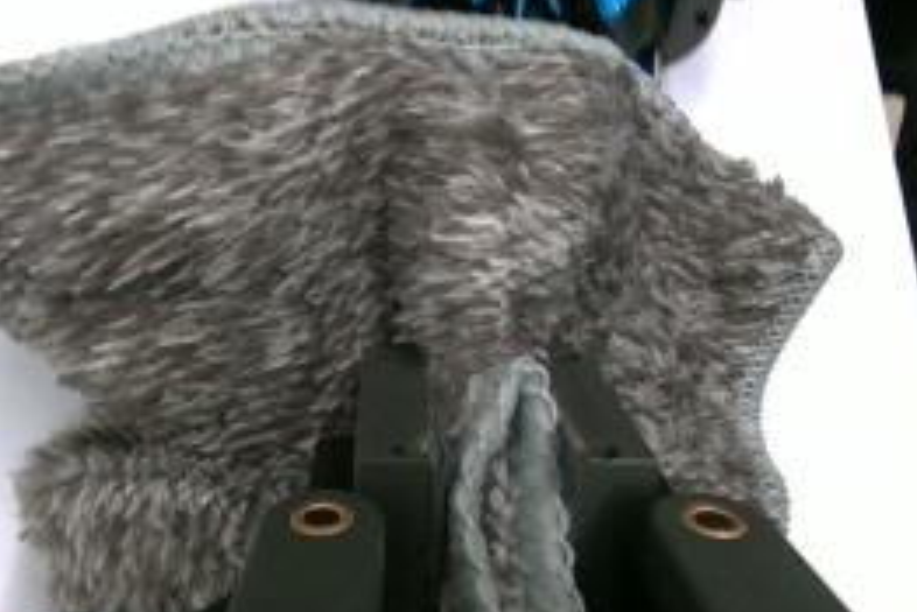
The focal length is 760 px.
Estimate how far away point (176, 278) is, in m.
0.093
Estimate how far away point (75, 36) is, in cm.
17.4
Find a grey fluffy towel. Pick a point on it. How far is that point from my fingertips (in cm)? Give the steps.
Where the fingertips would meet: pixel (467, 396), depth ≈ 11.4 cm
Grey fluffy towel: pixel (257, 190), depth ≈ 9.1 cm
Forward = object depth − fingertip depth = 9.1 − 11.4 = -2.3 cm
Right of the fingertips ≈ -2.7 cm
Down from the fingertips ≈ -2.6 cm
Distance = √(forward² + right² + down²) = √((-2.3)² + (-2.7)² + (-2.6)²) = 4.4 cm
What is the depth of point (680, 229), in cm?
11.4
